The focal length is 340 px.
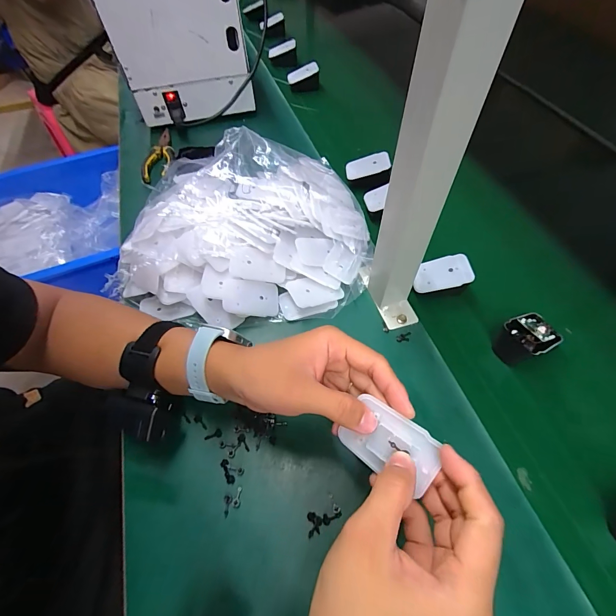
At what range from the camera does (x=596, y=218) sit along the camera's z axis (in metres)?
0.816

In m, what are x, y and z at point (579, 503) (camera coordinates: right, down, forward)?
(0.244, 0.176, 0.301)

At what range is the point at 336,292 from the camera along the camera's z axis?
420 millimetres

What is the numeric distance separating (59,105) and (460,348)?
1.638 m

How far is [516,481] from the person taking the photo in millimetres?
311

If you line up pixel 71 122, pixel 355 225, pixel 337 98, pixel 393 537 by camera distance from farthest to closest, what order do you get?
pixel 71 122, pixel 337 98, pixel 355 225, pixel 393 537

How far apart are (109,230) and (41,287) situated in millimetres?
471

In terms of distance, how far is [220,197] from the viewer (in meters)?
0.454

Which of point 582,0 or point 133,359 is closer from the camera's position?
point 133,359

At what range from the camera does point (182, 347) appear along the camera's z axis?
0.310 meters

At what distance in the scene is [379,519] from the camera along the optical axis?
18.7 centimetres

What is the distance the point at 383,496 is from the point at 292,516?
0.453 feet

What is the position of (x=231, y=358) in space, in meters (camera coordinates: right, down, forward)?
(-0.063, 0.041, 0.277)

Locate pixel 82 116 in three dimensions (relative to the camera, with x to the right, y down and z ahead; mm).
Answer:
(-865, -735, 1289)

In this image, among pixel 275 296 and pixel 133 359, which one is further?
pixel 275 296

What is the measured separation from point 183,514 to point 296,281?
26.6 cm

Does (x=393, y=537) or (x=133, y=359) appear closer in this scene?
(x=393, y=537)

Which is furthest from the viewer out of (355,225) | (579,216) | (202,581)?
(579,216)

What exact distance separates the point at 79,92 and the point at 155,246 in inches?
47.16

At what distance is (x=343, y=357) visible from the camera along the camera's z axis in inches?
10.10

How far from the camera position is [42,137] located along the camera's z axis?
1.328 meters

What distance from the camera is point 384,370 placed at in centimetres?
24.6

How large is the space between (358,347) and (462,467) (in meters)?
0.102
